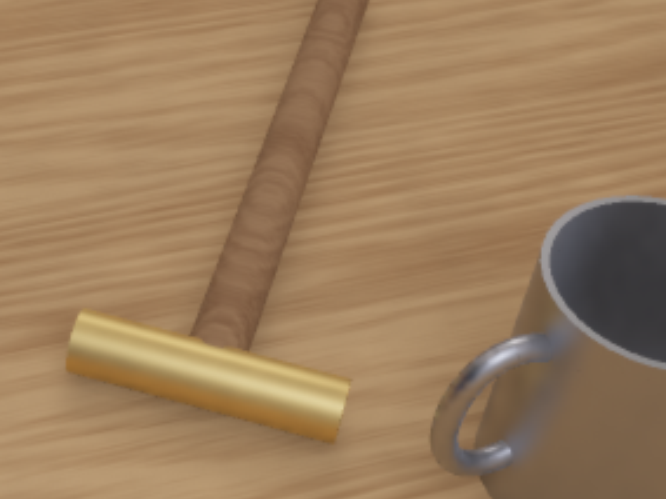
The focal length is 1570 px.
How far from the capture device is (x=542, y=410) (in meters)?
0.571

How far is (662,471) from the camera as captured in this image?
570 millimetres

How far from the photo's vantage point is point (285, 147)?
0.708m

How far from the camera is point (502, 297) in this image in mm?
696
